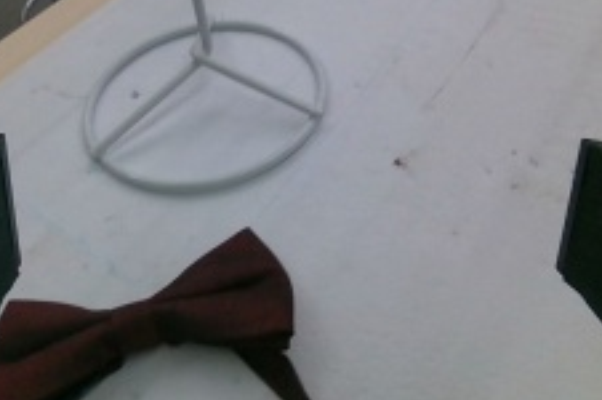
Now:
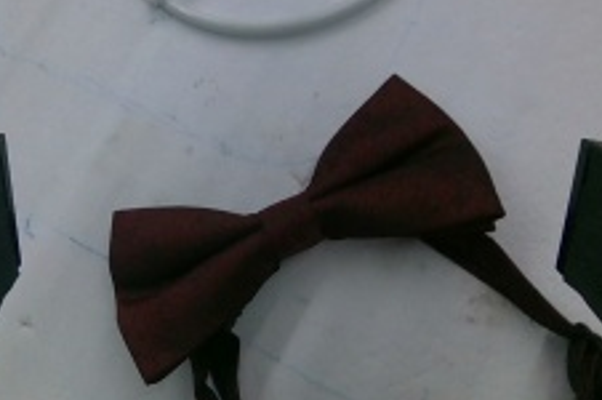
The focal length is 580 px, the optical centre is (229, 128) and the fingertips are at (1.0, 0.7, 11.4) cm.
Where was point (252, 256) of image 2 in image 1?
[96, 340]
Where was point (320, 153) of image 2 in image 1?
[177, 277]
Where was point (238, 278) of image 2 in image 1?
[80, 355]
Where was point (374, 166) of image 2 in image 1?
[209, 288]
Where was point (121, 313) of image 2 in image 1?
out of view
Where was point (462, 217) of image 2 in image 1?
[262, 330]
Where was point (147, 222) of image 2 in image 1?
[28, 311]
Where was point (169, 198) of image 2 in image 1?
[56, 300]
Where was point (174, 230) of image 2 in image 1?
[45, 317]
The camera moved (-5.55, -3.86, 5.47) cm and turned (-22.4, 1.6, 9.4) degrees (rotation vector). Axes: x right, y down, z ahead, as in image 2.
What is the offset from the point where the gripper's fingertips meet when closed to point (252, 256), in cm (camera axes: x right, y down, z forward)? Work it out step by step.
In image 1: (96, 340)
Lens distortion: small
With the camera's turn undone = (96, 340) rotated by (22.4, -1.6, -9.4) degrees = (104, 125)
Disparity in x = 104 - 252 = -148 px
Pixels from centre = 104 - 229 = -125 px
Depth = (focal length × move right - pixels from centre × move ahead) / disparity = (580 × (-5.55) - (-125) × 5.47) / (-148) = (-3219 - (-683.75)) / (-148) = -2535.25 / (-148) = 17.1 cm
Right of the camera = (x - centre x) × depth / focal length = (252 - 229) × 17.1 / 580 = 0.7 cm
Down from the camera = (y - centre y) × depth / focal length = (256 - 128) × 17.1 / 580 = 3.8 cm
Offset = (right, down, depth) - fingertips = (0.7, 3.8, 17.1) - (1.0, 0.7, 11.4) = (-0.3, 3.1, 5.7) cm
Would the fingertips close on that exact spot? no
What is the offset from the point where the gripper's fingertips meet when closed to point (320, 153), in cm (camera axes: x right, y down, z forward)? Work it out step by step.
In image 1: (177, 277)
Lens distortion: small
With the camera's turn undone = (177, 277) rotated by (22.4, -1.6, -9.4) degrees = (168, 55)
Disparity in x = 168 - 320 = -152 px
Pixels from centre = 168 - 229 = -61 px
Depth = (focal length × move right - pixels from centre × move ahead) / disparity = (580 × (-5.55) - (-61) × 5.47) / (-152) = (-3219 - (-333.67)) / (-152) = -2885.33 / (-152) = 19.0 cm
Right of the camera = (x - centre x) × depth / focal length = (320 - 229) × 19.0 / 580 = 3.0 cm
Down from the camera = (y - centre y) × depth / focal length = (153 - 128) × 19.0 / 580 = 0.8 cm
Offset = (right, down, depth) - fingertips = (3.0, 0.8, 19.0) - (1.0, 0.7, 11.4) = (2.0, 0.1, 7.6) cm
Would the fingertips close on that exact spot? no
